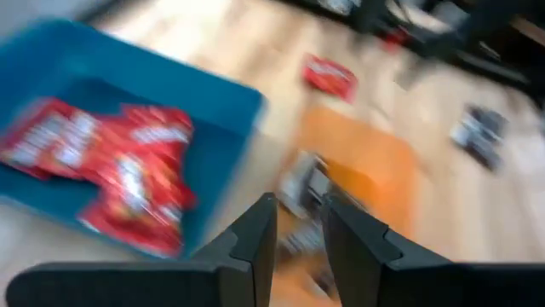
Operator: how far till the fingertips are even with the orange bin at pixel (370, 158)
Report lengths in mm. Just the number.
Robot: 208
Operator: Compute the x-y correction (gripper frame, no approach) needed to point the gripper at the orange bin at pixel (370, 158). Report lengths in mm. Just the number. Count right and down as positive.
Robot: (101, 58)
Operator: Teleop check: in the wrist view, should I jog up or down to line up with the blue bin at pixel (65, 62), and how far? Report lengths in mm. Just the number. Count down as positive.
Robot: -49
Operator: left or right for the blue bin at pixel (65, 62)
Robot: left
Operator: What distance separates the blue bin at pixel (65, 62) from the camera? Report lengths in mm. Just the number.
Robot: 318
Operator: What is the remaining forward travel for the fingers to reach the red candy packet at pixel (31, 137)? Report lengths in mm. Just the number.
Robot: 158
